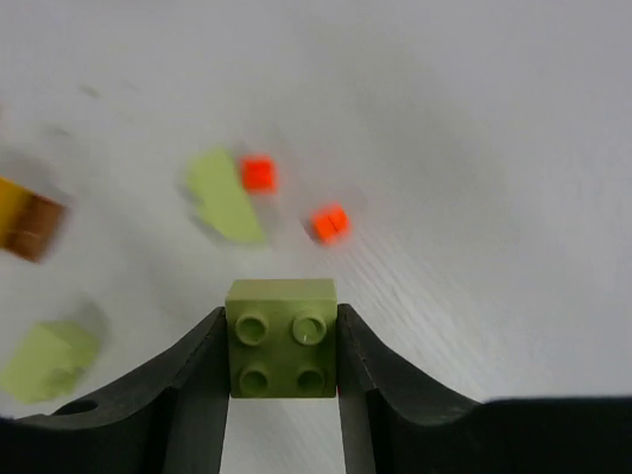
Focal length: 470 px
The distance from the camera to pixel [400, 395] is 0.078 m.
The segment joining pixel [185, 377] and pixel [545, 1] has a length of 0.307 m.
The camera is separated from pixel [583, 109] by 0.278 m.
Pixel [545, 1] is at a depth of 0.288 m.
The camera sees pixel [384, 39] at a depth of 0.275 m.
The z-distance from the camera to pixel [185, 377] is 0.087 m.
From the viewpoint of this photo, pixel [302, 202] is 0.254 m away.
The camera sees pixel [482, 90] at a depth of 0.274 m.
